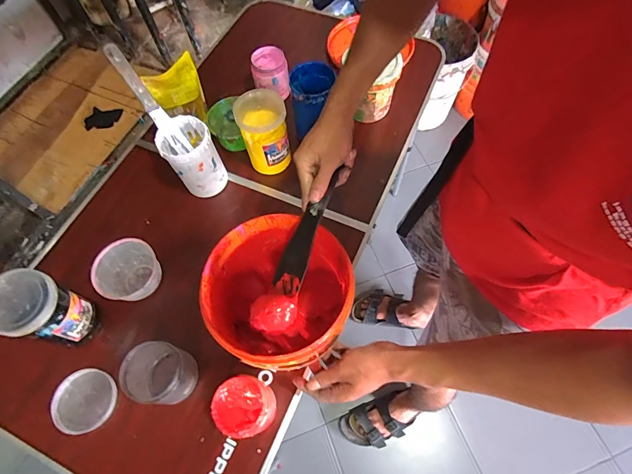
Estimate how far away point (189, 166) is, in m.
0.697
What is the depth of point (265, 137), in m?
0.716
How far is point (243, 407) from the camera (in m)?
0.528
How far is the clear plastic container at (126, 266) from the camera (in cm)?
69.2
